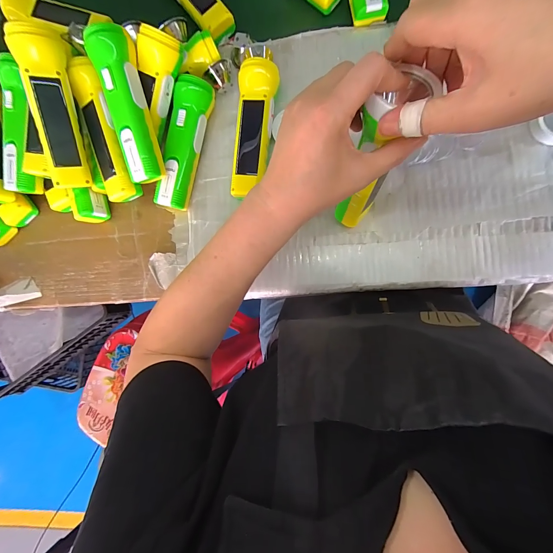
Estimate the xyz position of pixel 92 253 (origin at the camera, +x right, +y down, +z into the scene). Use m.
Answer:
(-0.258, -0.032, 0.411)

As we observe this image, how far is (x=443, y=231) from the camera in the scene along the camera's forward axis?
0.35 metres

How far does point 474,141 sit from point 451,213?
3.48 inches

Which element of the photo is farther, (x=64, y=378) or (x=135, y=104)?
(x=64, y=378)

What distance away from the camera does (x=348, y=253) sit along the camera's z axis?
365 mm

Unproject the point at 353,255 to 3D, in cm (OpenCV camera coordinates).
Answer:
(9.6, -2.6, 36.5)

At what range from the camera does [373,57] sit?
0.18 metres

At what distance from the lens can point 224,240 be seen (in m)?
0.26

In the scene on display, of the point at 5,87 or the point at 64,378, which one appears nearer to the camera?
the point at 5,87

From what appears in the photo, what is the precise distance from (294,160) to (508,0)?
13.5 centimetres

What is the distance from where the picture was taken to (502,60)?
0.15 m

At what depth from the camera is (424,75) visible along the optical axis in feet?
0.71

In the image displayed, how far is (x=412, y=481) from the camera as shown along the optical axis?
15.6cm

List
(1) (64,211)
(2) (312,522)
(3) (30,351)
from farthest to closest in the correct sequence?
(3) (30,351) > (1) (64,211) > (2) (312,522)

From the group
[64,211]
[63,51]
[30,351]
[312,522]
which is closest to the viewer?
[312,522]

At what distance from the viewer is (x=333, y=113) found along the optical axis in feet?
0.63

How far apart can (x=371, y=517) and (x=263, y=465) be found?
63 millimetres

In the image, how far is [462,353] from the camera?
7.50 inches

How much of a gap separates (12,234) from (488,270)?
630 millimetres

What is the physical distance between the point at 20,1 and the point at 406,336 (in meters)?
0.61

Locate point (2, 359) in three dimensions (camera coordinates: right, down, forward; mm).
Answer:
(-941, 284, 1005)

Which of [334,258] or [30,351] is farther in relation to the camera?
[30,351]

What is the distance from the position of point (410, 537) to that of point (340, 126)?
0.772 ft
